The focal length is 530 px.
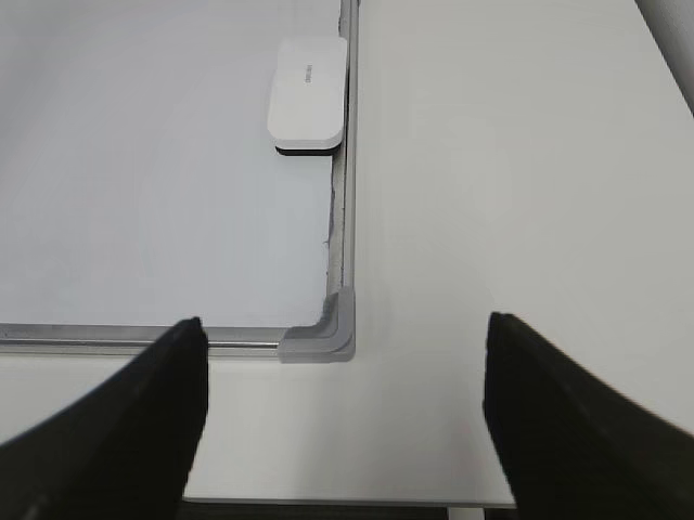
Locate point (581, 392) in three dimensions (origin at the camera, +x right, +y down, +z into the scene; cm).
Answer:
(3.7, 2.4, 8.6)

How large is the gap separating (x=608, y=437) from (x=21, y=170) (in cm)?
49.1

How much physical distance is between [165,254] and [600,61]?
0.433 meters

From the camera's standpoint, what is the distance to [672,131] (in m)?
0.453

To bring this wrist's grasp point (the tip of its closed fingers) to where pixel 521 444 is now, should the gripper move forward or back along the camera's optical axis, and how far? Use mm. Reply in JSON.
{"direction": "back", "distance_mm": 21}

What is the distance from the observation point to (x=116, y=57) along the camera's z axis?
534mm

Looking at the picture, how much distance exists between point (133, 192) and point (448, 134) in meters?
0.265

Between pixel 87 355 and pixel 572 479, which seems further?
pixel 87 355

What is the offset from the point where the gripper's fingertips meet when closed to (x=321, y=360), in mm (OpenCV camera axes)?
(-17, 52, 220)

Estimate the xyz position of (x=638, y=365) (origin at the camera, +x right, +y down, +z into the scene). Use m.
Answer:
(0.179, 0.078, 0.333)

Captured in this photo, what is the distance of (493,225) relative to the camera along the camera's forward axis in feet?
1.315

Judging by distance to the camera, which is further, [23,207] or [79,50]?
[79,50]

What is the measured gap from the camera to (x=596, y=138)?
1.479ft

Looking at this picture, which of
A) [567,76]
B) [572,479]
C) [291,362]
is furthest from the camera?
[567,76]

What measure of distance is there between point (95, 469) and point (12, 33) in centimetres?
64.3

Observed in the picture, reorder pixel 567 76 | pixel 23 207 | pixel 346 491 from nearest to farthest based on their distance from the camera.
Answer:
pixel 346 491
pixel 23 207
pixel 567 76

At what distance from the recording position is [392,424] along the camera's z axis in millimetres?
317

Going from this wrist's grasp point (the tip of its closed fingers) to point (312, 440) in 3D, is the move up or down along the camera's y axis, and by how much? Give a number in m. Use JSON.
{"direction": "down", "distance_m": 0.092}

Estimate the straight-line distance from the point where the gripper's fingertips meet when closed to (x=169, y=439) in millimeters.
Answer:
41

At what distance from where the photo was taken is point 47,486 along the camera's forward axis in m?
0.062

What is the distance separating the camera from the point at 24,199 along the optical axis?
1.399 feet

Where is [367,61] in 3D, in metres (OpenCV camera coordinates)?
(0.017, -0.176, 0.524)

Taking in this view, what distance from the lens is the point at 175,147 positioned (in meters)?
0.456

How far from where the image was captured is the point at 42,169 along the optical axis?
0.445m

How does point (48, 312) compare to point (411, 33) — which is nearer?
point (48, 312)

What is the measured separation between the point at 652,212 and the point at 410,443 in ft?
0.834

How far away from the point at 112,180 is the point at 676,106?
486 millimetres
